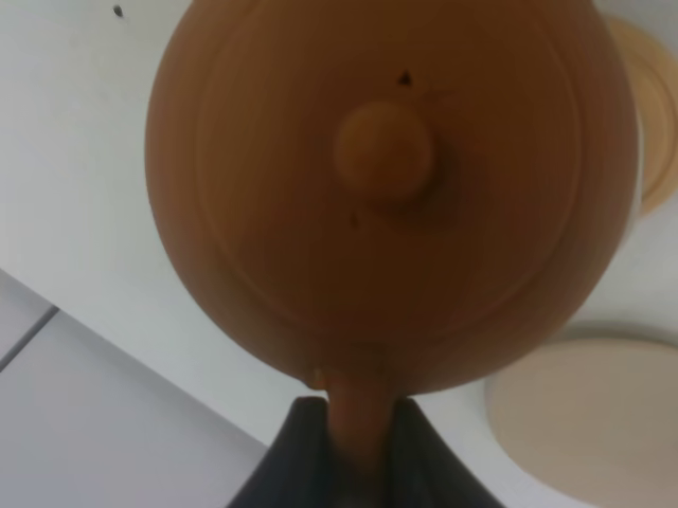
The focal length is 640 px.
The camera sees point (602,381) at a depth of 0.23 meters.
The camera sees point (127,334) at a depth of 0.32 meters.
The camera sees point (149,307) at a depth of 0.30 meters.
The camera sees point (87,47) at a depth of 0.22 meters.
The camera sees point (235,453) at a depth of 0.34 meters.
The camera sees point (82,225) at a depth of 0.28 meters.
